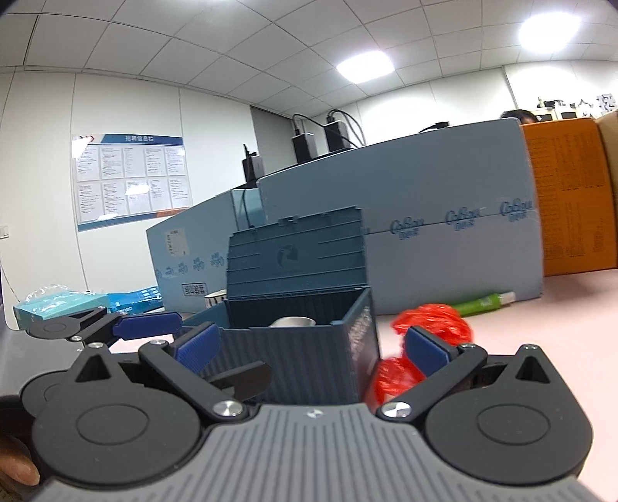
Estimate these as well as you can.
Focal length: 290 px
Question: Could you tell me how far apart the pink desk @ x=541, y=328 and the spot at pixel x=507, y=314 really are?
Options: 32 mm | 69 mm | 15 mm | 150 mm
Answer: 69 mm

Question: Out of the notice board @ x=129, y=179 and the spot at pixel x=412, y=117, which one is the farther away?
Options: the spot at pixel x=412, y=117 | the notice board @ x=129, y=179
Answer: the spot at pixel x=412, y=117

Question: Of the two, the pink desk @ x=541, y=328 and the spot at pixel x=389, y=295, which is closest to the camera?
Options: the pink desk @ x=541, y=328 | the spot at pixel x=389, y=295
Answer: the pink desk @ x=541, y=328

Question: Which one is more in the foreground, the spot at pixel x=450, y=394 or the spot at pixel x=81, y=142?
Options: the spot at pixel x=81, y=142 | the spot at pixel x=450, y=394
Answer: the spot at pixel x=450, y=394

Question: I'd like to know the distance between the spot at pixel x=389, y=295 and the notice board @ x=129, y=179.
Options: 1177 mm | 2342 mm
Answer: 2342 mm

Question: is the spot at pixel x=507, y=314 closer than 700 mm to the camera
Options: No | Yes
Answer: Yes

